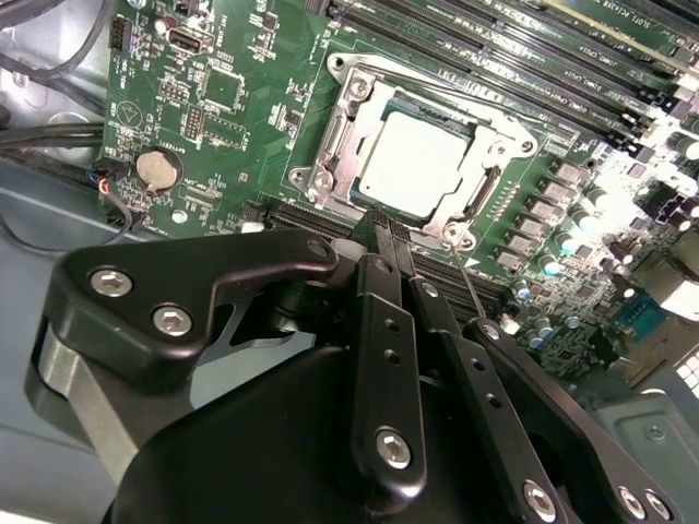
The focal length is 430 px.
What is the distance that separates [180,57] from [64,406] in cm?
16.3

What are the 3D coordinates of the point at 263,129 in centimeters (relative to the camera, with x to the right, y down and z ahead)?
(-4.0, -6.1, 20.3)

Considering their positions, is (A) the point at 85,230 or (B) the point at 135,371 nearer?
(B) the point at 135,371

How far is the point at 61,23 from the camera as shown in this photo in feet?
0.651

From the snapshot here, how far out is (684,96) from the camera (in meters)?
0.175

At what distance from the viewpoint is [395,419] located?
70 millimetres

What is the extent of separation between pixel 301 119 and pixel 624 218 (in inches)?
6.55

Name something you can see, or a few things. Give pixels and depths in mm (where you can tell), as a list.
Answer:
- coin battery (162, 167): 210 mm
- cpu cover (331, 147): 198 mm
- thin wire locking lever (471, 289)

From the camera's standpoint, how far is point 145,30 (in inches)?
7.25

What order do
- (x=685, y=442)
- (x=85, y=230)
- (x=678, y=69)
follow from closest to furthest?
(x=678, y=69) < (x=685, y=442) < (x=85, y=230)

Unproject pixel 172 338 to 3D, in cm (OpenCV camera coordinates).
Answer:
(-2.8, 1.3, 6.9)

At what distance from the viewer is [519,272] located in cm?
23.5

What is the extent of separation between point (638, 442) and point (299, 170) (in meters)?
0.204

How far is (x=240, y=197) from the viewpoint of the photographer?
0.222 m

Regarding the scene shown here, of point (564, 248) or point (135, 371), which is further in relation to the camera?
point (564, 248)

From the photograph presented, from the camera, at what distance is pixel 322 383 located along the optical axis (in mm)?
81

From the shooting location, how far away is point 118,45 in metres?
0.185
